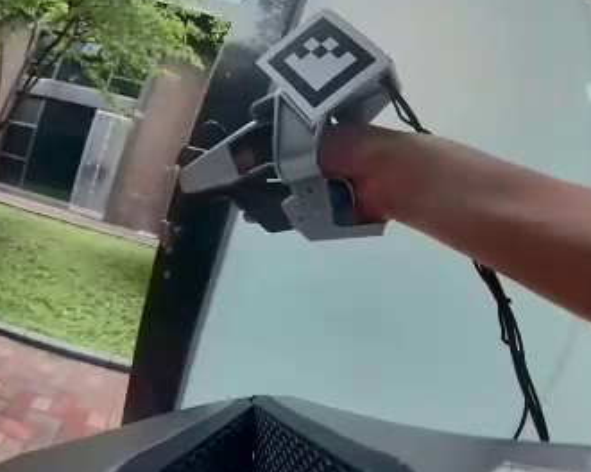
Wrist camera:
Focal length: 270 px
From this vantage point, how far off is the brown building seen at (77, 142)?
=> 494cm.
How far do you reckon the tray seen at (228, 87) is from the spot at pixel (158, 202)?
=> Not in frame.
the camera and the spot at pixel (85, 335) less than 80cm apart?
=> No.
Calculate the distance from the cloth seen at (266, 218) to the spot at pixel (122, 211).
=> Not in view.
